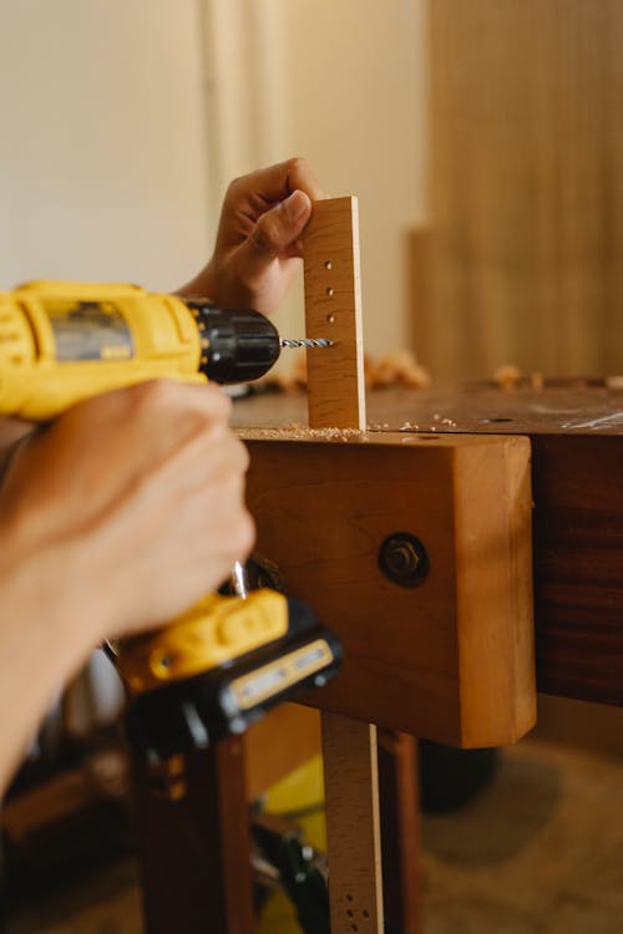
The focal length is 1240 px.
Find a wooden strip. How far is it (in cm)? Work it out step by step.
Location: (334, 316)
Edges: (332, 199), (337, 426)
Size in pixels = √((337 - 332)² + (426 - 199)²) = 227 px
Real size ≈ 14.0 cm
Distance = focal length × real size / size in pixels = 1240 × 14.0 / 227 = 76.5 cm
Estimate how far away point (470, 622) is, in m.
0.65
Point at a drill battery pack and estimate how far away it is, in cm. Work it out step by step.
Location: (232, 690)
Edges: (130, 742), (337, 638)
Size in pixels = √((337 - 130)² + (742 - 638)²) = 232 px
Real size ≈ 10.9 cm
Distance = focal length × real size / size in pixels = 1240 × 10.9 / 232 = 58.3 cm
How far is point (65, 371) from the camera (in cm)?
58.4
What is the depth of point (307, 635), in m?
0.61
